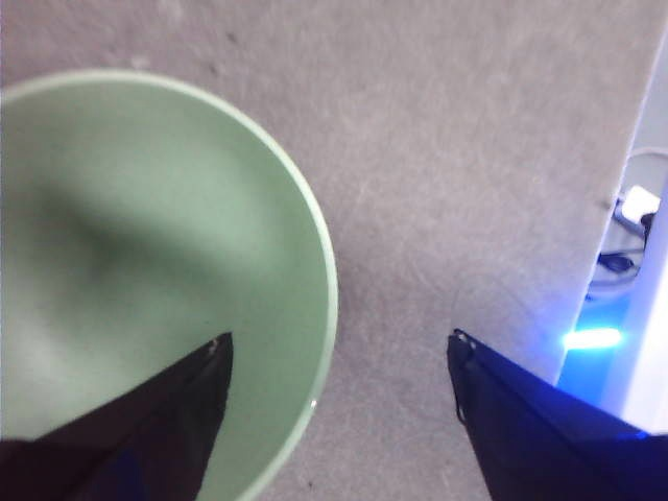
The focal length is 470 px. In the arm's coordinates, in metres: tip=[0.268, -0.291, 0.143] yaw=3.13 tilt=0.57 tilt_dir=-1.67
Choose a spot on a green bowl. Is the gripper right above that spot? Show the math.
Green bowl: pixel (147, 271)
Spot straight below the gripper: (336, 348)
Gap right in the picture: about -0.092 m
Gap up in the picture: about 0.039 m
Picture right, in the arm's axes = (cos(yaw), sin(yaw)) = (cos(3.13), sin(3.13)) = (-1.000, 0.012)
Picture up, in the arm's axes = (-sin(yaw), cos(yaw)) = (-0.012, -1.000)
Move = gap right * picture right + gap up * picture up = -0.092 * (-1.000, 0.012) + 0.039 * (-0.012, -1.000) = (0.092, -0.040) m
Goal = tip + move = (0.268, -0.291) + (0.092, -0.040) = (0.360, -0.331) m
Distance to move = sqrt(0.092^2 + (-0.040)^2) = 0.100 m
Lined up (within 0.02 m)? 0.100 >= 0.02, so no
